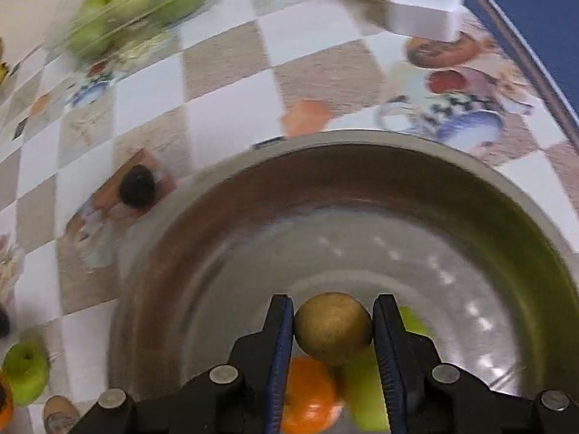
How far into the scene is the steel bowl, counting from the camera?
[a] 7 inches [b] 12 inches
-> [a]
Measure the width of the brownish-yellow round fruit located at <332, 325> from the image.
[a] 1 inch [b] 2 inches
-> [a]
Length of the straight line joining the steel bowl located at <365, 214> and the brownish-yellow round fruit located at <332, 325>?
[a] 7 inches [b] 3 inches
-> [b]
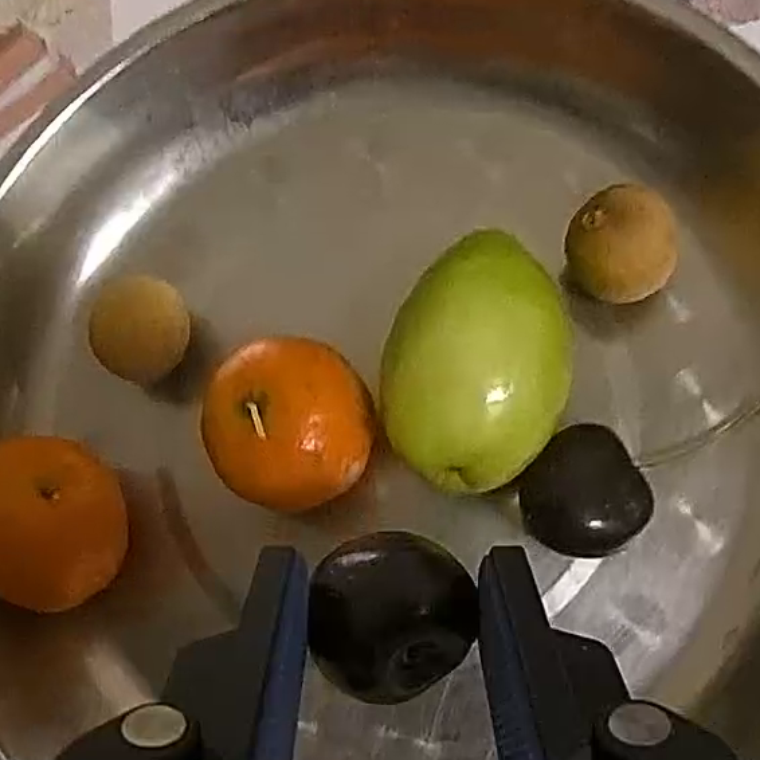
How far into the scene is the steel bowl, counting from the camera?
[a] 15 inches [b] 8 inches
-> [b]
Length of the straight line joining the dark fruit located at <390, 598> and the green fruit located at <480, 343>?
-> 2 inches.
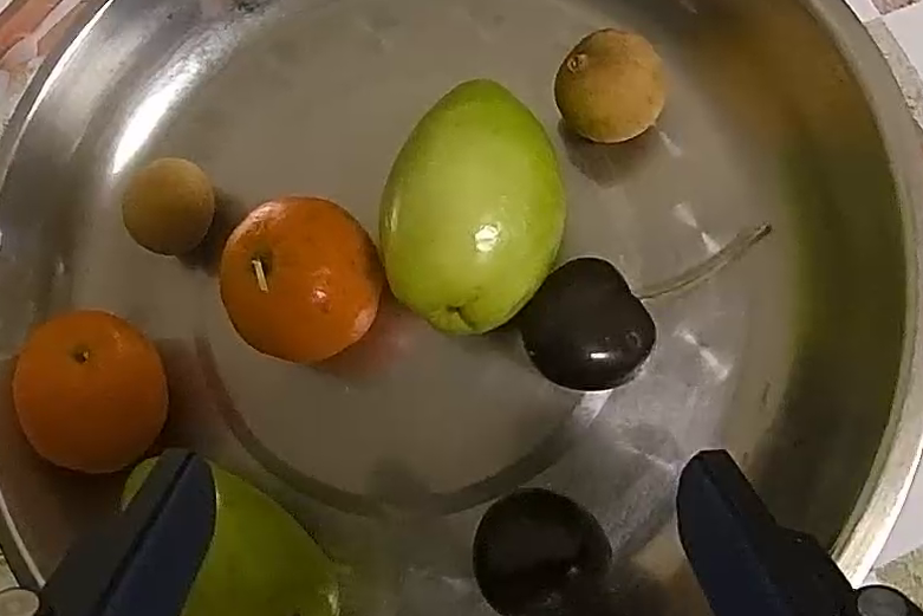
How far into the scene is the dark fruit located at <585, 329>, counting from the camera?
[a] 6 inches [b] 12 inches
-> [a]
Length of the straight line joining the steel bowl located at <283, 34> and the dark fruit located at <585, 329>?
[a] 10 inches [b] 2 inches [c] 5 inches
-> [c]
